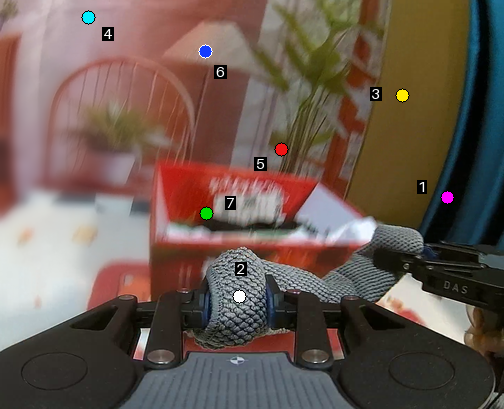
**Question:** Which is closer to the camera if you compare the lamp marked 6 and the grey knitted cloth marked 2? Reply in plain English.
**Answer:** When the lamp marked 6 and the grey knitted cloth marked 2 are compared by distance to the camera, the closer is the grey knitted cloth.

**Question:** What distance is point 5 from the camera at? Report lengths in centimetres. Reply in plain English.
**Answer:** The range from the camera to point 5 is 72.2 cm.

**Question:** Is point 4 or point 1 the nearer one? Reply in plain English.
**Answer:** Looking at point 4 and point 1, the camera sits closer to point 4.

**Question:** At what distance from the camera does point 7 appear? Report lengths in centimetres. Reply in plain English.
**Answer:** The scene depth at point 7 is 45.4 cm.

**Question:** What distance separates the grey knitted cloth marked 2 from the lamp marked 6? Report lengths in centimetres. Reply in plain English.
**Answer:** A straight line from the grey knitted cloth marked 2 to the lamp marked 6 would be 61.7 cm long.

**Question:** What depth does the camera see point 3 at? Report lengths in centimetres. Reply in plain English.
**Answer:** Measured from the camera, point 3 is 67.1 cm away.

